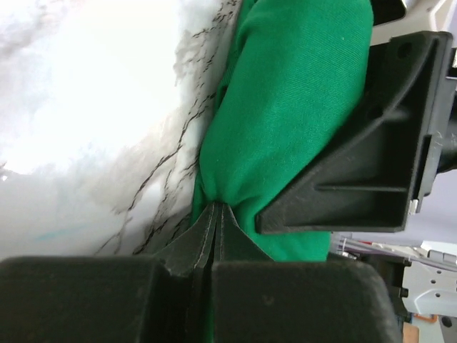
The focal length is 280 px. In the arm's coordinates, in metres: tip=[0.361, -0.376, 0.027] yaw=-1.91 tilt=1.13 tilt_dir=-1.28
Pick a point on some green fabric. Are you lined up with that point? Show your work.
Green fabric: at (294, 78)
Spot straight below the gripper: (218, 210)
Gap right in the image ≈ 0.006 m
Gap up in the image ≈ 0.066 m
Image right, in the arm's axes = (cos(yaw), sin(yaw)) = (cos(-1.91), sin(-1.91)) = (-0.333, -0.943)
Image up, in the arm's axes = (-sin(yaw), cos(yaw)) = (0.943, -0.333)
Move = gap right × image right + gap up × image up = 0.006 × (-0.333, -0.943) + 0.066 × (0.943, -0.333) = (0.060, -0.028) m
Goal = tip + move = (0.361, -0.376) + (0.060, -0.028) = (0.421, -0.404) m
Distance to move = √(0.060² + (-0.028)²) = 0.066 m
Lined up (within 0.02 m)? 0.066 ≥ 0.02, so no
